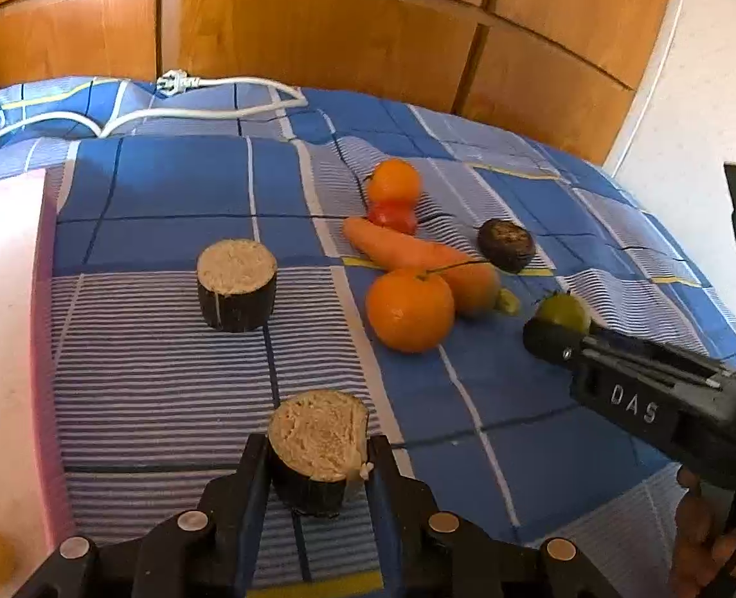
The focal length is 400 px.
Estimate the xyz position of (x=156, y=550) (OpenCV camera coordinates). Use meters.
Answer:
(-0.040, 0.049, 0.058)

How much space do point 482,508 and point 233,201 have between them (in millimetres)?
213

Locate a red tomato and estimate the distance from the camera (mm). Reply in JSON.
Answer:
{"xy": [396, 216], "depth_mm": 232}

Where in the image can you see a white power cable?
(204, 113)

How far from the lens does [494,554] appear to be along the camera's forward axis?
65mm

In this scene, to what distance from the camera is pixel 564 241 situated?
1.023 ft

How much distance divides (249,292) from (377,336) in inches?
2.45

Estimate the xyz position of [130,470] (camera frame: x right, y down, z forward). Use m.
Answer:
(-0.077, 0.056, 0.104)

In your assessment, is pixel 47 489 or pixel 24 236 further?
pixel 24 236

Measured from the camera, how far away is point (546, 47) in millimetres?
465

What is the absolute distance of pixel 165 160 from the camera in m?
0.24

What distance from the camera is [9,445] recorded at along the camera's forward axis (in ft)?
0.30

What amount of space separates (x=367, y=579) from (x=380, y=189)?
211 mm

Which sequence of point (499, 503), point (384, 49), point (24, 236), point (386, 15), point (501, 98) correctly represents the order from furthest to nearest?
point (501, 98) > point (384, 49) > point (386, 15) > point (24, 236) > point (499, 503)

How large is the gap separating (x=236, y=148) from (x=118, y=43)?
9.99 inches

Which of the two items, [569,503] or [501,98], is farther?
[501,98]

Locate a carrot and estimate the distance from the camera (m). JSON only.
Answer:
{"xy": [416, 254], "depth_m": 0.205}

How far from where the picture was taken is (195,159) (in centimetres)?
24.6

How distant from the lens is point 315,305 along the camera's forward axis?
0.19 meters

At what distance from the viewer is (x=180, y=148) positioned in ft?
0.81
